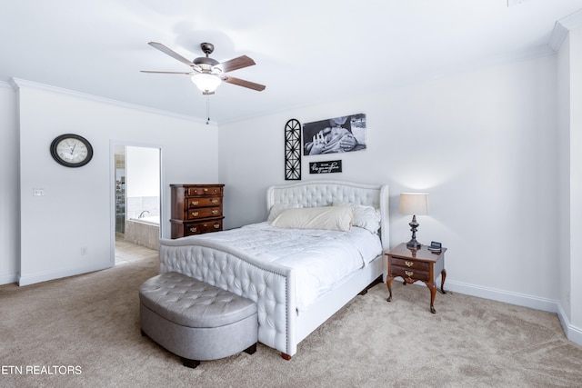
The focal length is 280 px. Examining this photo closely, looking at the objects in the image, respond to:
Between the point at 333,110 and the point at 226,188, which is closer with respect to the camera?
the point at 333,110

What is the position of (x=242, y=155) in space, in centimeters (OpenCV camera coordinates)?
(-96, -76, 553)

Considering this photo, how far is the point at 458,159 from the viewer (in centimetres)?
326

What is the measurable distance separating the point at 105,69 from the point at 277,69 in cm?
197

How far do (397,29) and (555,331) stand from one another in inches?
116

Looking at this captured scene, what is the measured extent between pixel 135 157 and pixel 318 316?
6.84 m

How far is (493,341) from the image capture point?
2.29m

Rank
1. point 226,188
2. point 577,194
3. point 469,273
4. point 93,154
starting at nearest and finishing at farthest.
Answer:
point 577,194 < point 469,273 < point 93,154 < point 226,188

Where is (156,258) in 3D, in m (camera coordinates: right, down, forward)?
(-2.40, 1.16, 5.00)

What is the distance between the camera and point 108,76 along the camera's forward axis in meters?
3.40

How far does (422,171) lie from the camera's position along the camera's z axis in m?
3.52

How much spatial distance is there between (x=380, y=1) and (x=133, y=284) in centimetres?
408

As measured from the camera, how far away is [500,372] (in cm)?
192

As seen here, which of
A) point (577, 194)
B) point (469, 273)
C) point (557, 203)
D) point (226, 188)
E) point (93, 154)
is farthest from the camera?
point (226, 188)

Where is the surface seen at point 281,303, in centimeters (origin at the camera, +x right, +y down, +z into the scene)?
(-7, 79, 201)

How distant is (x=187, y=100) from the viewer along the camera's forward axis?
4.40m

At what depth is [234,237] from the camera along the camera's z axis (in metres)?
3.09

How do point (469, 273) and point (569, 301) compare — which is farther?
point (469, 273)

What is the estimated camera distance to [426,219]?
3.51 metres

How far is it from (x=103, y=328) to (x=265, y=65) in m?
3.04

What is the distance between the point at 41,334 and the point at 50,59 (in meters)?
2.72

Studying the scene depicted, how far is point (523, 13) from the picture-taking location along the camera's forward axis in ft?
7.24

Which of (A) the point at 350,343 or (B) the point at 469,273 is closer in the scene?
(A) the point at 350,343
